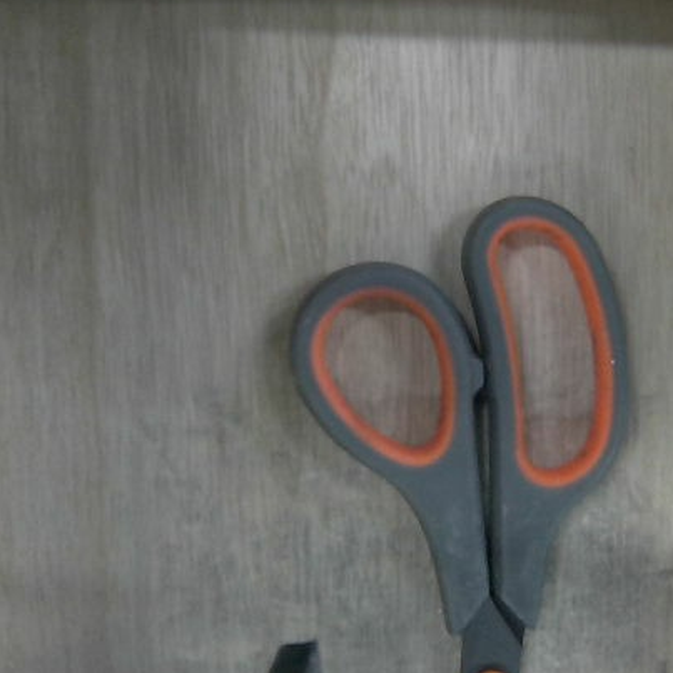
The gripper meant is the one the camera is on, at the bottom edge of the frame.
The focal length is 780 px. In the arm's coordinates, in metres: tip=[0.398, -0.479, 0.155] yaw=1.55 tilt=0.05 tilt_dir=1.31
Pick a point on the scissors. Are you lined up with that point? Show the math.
Scissors: pixel (491, 545)
Going straight down, the gripper lands at: (500, 614)
Offset right in the picture ≈ -0.002 m
Offset up in the picture ≈ 0.018 m
Picture right, in the arm's axes = (cos(yaw), sin(yaw)) = (cos(1.55), sin(1.55)) = (0.021, 1.000)
Picture up, in the arm's axes = (-sin(yaw), cos(yaw)) = (-1.000, 0.021)
Move = offset right × picture right + offset up × picture up = -0.002 × (0.021, 1.000) + 0.018 × (-1.000, 0.021) = (-0.018, -0.002) m
Goal = tip + move = (0.398, -0.479) + (-0.018, -0.002) = (0.380, -0.481) m
Length of the move = √((-0.018)² + (-0.002)²) = 0.018 m
Lined up (within 0.02 m)? 0.018 < 0.02, so yes
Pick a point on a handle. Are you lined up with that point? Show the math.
Handle: pixel (531, 495)
Going straight down, the gripper lands at: (500, 614)
Offset right in the picture ≈ 0.007 m
Offset up in the picture ≈ 0.030 m
Picture right, in the arm's axes = (cos(yaw), sin(yaw)) = (cos(1.55), sin(1.55)) = (0.021, 1.000)
Picture up, in the arm's axes = (-sin(yaw), cos(yaw)) = (-1.000, 0.021)
Move = offset right × picture right + offset up × picture up = 0.007 × (0.021, 1.000) + 0.030 × (-1.000, 0.021) = (-0.030, 0.008) m
Goal = tip + move = (0.398, -0.479) + (-0.030, 0.008) = (0.368, -0.471) m
Length of the move = √((-0.030)² + 0.008²) = 0.031 m
Lined up (within 0.02 m)? 0.031 ≥ 0.02, so no
